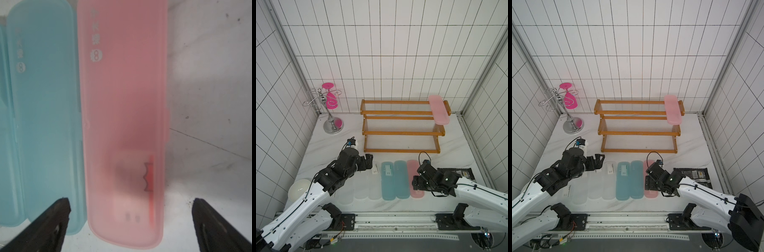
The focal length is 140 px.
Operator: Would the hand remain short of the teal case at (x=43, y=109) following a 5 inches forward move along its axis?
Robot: No
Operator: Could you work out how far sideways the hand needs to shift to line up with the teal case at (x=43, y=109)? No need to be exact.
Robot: 4 inches left, more or less.
